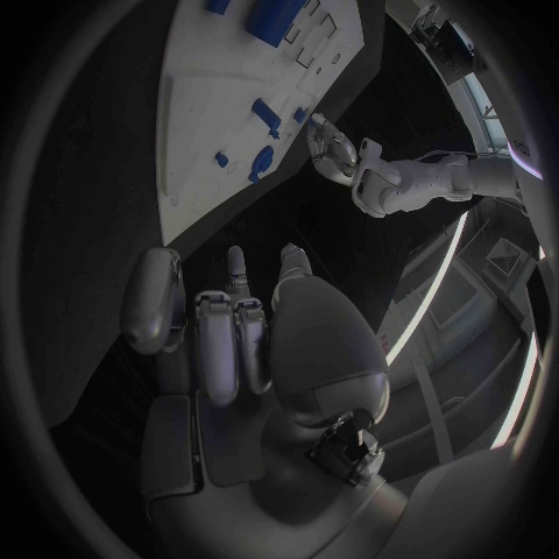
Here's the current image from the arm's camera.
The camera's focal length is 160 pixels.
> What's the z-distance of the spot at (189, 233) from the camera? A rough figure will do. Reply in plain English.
The estimated depth of the spot at (189, 233) from the camera is 11 inches.
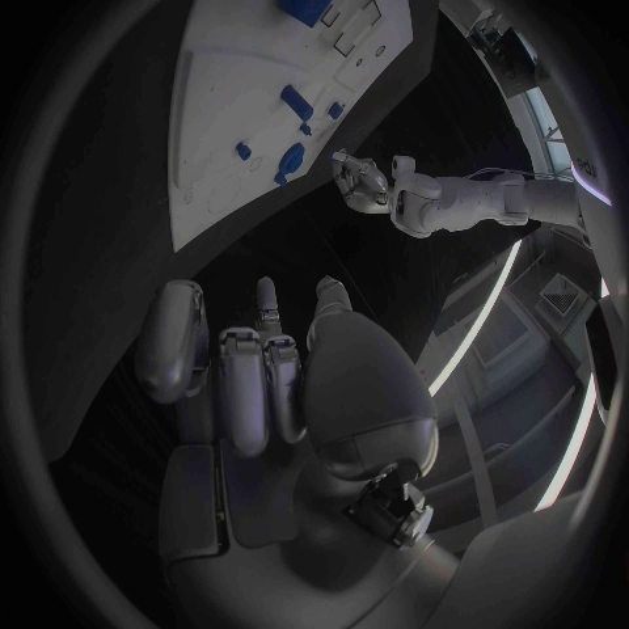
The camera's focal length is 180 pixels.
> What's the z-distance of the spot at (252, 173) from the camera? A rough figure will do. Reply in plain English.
The estimated depth of the spot at (252, 173) from the camera is 9 inches.
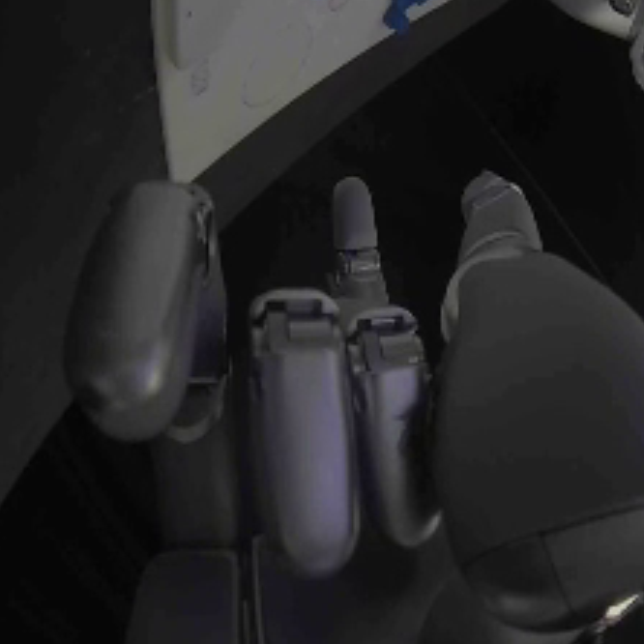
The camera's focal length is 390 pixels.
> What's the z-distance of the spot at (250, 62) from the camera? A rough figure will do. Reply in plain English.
The estimated depth of the spot at (250, 62) from the camera is 8 inches.
